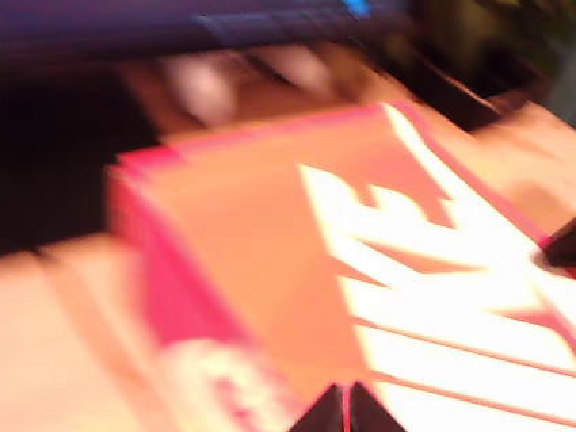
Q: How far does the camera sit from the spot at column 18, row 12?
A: 0.361 metres
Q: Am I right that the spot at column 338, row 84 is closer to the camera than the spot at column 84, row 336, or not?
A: no
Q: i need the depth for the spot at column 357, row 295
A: 0.313 metres
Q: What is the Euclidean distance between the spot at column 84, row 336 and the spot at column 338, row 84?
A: 0.388 metres
